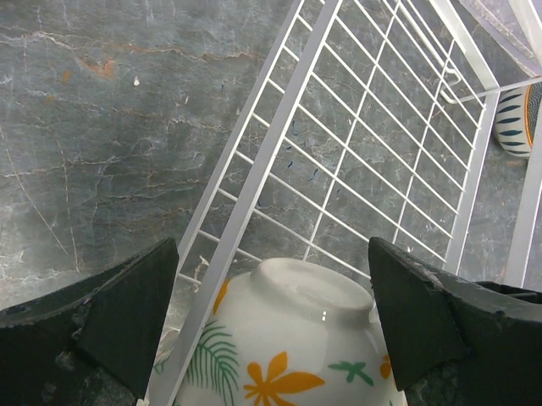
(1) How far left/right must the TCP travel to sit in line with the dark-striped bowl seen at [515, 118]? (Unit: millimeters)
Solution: 319 mm to the right or so.
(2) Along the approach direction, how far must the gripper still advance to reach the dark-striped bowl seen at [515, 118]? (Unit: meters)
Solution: 0.276 m ahead.
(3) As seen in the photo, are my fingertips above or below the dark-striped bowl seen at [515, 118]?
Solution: The fingertips appear below the dark-striped bowl seen at [515, 118] in the photo.
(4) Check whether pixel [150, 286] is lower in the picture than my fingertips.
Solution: Yes.
